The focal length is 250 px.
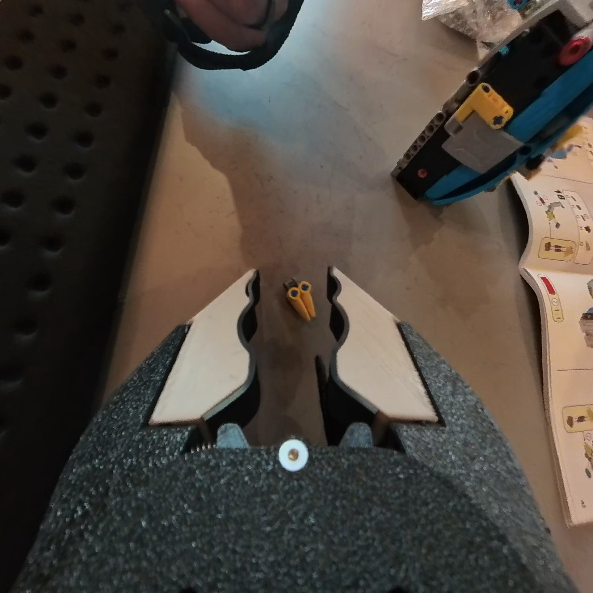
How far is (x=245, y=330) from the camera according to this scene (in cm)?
10.0

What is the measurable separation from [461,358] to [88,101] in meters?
0.30

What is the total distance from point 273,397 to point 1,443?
4.89 inches

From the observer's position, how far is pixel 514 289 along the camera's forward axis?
0.21 metres

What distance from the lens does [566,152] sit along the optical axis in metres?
0.25

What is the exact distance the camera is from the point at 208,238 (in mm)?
168

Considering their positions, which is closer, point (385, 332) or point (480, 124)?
point (385, 332)

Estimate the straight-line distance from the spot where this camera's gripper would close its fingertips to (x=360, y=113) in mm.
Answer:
165

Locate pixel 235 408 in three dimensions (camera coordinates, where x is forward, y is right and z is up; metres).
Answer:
(0.069, -0.017, -0.031)

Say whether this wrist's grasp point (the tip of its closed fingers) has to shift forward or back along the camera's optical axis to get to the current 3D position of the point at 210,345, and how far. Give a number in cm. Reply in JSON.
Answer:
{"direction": "back", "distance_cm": 6.9}

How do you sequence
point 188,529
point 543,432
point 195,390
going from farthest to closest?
point 543,432, point 195,390, point 188,529

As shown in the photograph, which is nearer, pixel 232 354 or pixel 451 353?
pixel 232 354

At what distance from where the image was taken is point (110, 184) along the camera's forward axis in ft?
0.47

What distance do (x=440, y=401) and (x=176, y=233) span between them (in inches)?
6.62

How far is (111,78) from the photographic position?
154mm

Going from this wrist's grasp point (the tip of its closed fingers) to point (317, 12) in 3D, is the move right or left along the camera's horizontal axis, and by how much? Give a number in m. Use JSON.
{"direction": "right", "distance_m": 0.020}

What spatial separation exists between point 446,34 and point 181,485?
408 millimetres

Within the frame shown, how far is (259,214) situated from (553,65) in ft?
0.53

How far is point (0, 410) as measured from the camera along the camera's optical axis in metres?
0.11

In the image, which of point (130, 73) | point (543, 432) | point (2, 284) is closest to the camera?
point (2, 284)

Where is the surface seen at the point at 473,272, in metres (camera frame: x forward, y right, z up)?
(0.202, 0.144, 0.019)

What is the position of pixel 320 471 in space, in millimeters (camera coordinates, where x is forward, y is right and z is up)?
(49, 5, -34)

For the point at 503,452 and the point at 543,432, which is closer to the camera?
the point at 503,452

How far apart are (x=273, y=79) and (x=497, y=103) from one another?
6.44 inches

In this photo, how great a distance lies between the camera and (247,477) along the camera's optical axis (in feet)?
0.16

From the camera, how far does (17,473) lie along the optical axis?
11.0 cm

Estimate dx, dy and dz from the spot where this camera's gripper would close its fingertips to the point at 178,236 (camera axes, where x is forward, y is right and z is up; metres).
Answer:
(0.012, -0.077, 0.025)
